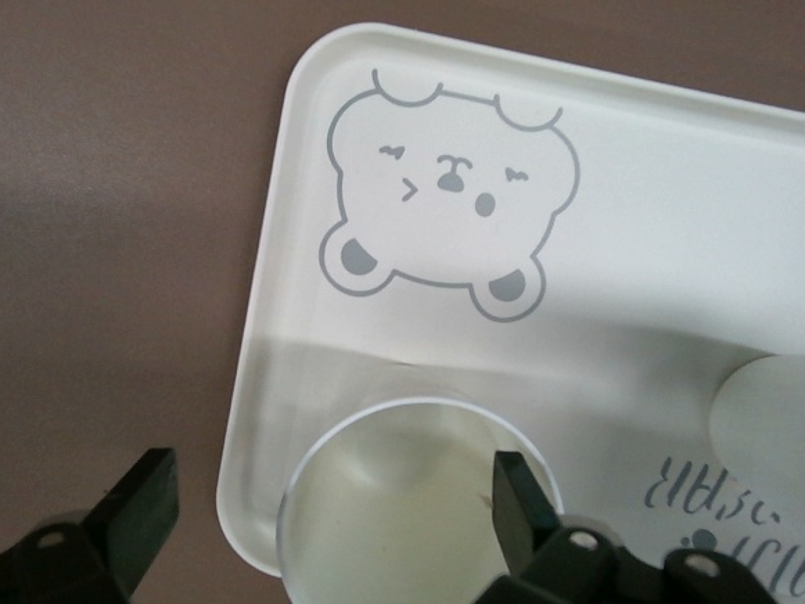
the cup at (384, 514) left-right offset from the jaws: 0.6in right
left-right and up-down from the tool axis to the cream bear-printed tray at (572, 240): 3.7in right; 2.8in up
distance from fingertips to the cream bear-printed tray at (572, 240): 5.4in
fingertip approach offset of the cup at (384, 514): 1.5in
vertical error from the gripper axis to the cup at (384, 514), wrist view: 1.3in down
